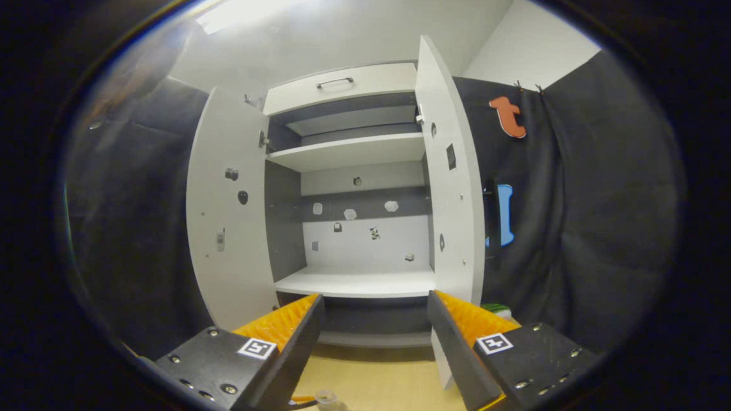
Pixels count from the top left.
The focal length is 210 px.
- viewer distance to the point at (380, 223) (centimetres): 78
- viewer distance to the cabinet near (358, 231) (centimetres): 80
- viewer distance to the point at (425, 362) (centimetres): 46
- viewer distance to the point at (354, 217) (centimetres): 80
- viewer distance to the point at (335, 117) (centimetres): 64
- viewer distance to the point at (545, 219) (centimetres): 71
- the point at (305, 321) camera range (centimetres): 10
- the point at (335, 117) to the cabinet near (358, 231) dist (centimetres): 49
